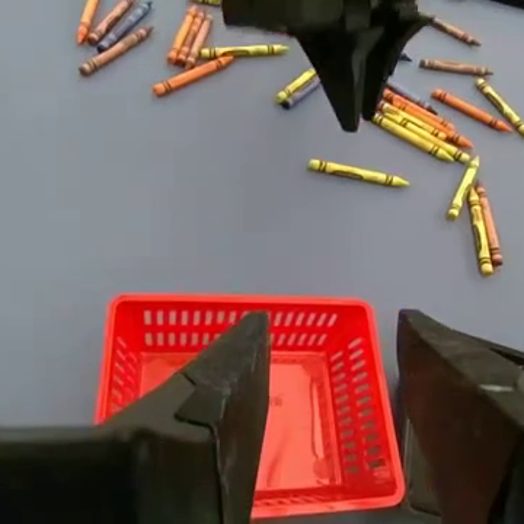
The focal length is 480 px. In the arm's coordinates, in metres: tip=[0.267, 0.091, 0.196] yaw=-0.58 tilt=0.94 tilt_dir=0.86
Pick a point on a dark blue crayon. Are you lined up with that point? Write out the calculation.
Dark blue crayon: at (120, 28)
Where the gripper would land if it went straight down: (242, 475)
Error right in the image ~ -0.138 m
Error up in the image ~ 0.383 m
Image right, in the arm's axes = (cos(yaw), sin(yaw)) = (cos(-0.58), sin(-0.58)) = (0.836, -0.548)
Image up, in the arm's axes = (-sin(yaw), cos(yaw)) = (0.548, 0.836)
Move = error right * image right + error up * image up = -0.138 * (0.836, -0.548) + 0.383 * (0.548, 0.836) = (0.095, 0.396) m
New position = tip + move = (0.267, 0.091) + (0.095, 0.396) = (0.362, 0.487) m
Length of the move = sqrt(0.095**2 + 0.396**2) = 0.407 m
Lined up (within 0.02 m)? 0.407 >= 0.02, so no
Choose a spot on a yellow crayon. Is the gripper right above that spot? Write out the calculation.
Yellow crayon: at (350, 172)
Where the gripper would land if it went straight down: (242, 475)
Error right in the image ~ 0.080 m
Error up in the image ~ 0.243 m
Image right, in the arm's axes = (cos(yaw), sin(yaw)) = (cos(-0.58), sin(-0.58)) = (0.836, -0.548)
Image up, in the arm's axes = (-sin(yaw), cos(yaw)) = (0.548, 0.836)
Move = error right * image right + error up * image up = 0.080 * (0.836, -0.548) + 0.243 * (0.548, 0.836) = (0.200, 0.159) m
New position = tip + move = (0.267, 0.091) + (0.200, 0.159) = (0.467, 0.250) m
Length of the move = sqrt(0.200**2 + 0.159**2) = 0.256 m
Lined up (within 0.02 m)? 0.256 >= 0.02, so no
